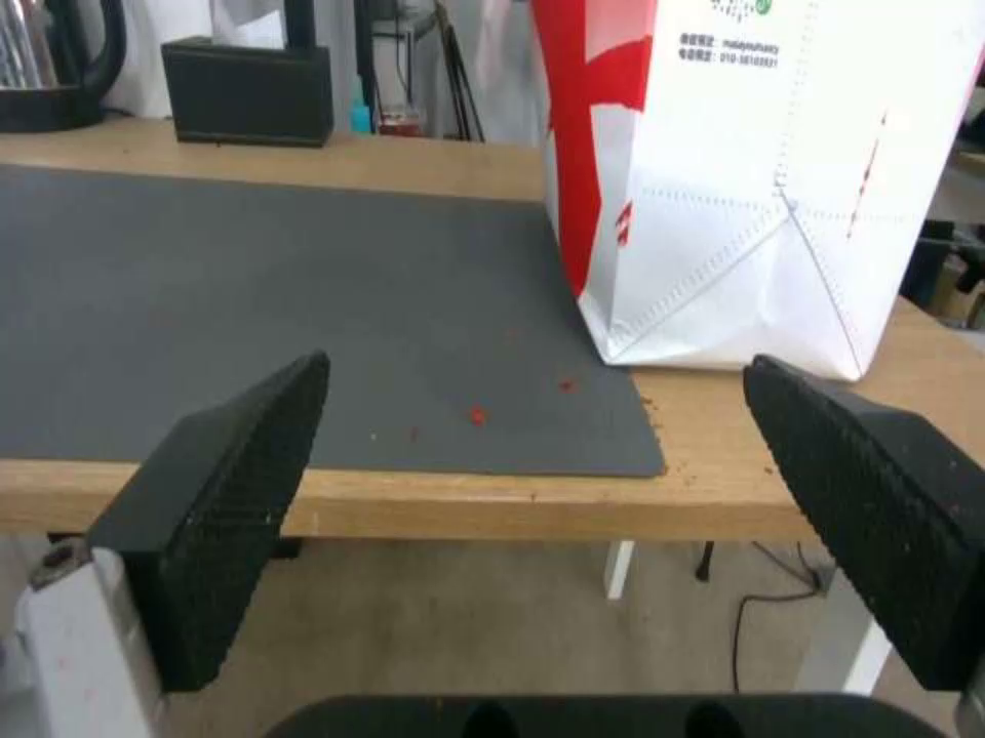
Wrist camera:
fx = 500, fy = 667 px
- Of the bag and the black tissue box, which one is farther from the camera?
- The black tissue box.
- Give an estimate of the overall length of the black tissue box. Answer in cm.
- About 21.5 cm.
